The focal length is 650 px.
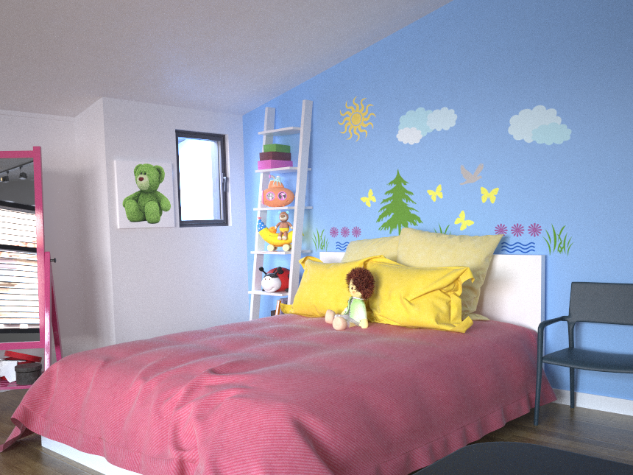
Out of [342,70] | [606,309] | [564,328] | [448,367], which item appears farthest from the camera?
[342,70]

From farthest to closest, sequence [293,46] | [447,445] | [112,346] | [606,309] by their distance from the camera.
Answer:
[293,46] > [606,309] > [112,346] > [447,445]

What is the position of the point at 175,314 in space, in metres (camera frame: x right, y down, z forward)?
(-1.00, 0.55, 4.58)

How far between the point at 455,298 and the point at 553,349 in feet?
2.34

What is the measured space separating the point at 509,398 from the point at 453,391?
488mm

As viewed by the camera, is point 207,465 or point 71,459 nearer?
point 207,465

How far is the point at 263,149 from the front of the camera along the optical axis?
4762 mm

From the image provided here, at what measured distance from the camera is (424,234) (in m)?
3.76

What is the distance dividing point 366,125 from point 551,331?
174 centimetres

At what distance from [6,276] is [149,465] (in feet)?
6.24

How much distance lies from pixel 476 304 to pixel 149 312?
7.19 ft

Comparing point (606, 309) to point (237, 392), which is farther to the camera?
point (606, 309)

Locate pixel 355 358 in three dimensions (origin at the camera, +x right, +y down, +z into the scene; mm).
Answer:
(159, 489, 2620)

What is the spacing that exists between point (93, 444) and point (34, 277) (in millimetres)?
1437

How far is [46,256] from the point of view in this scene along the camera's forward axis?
3635 mm

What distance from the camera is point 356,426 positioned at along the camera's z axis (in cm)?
220

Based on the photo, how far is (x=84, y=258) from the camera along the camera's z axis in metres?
4.41

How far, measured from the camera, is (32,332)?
142 inches

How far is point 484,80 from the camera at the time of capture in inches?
149

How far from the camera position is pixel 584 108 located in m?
3.43

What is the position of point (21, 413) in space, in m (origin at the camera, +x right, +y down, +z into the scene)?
(-1.27, 0.76, 2.73)

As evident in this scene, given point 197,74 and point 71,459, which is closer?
point 71,459

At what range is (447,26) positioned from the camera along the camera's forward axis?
392cm
